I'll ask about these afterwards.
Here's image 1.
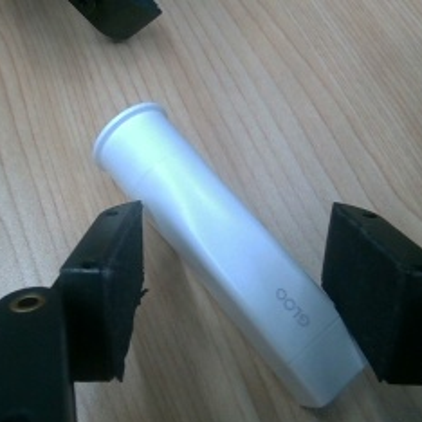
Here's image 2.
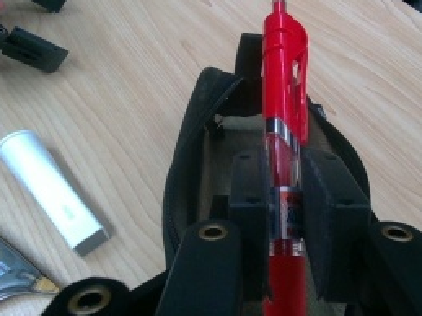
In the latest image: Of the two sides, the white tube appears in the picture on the left.
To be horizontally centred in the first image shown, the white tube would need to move left.
